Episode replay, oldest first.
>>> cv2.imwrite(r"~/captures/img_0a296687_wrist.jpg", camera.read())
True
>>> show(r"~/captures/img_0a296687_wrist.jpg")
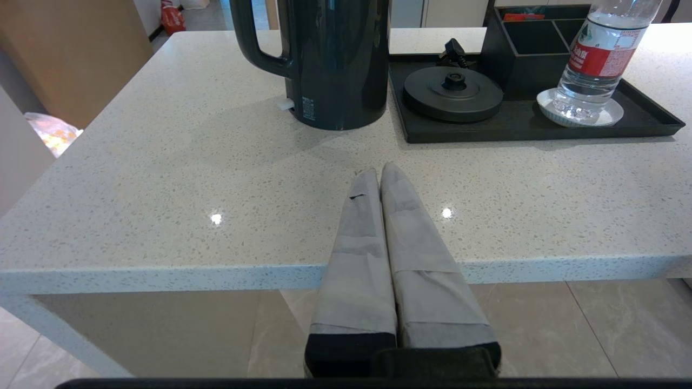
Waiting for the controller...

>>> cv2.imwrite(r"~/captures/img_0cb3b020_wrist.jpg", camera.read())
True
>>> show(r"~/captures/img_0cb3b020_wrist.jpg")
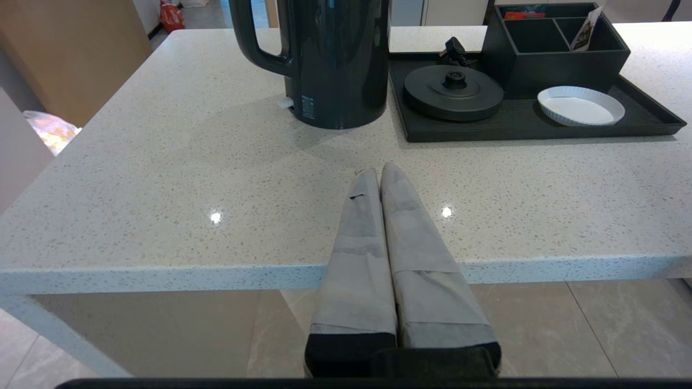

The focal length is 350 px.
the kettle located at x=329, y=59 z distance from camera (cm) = 36
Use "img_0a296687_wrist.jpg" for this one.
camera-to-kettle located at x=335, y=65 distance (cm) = 37
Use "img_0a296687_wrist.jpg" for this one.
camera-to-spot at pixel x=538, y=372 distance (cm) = 104
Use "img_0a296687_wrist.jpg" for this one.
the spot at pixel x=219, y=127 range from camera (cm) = 47
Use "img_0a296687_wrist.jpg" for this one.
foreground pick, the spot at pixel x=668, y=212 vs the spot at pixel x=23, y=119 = spot at pixel x=668, y=212
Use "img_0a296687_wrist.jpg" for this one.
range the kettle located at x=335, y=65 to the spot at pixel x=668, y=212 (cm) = 39
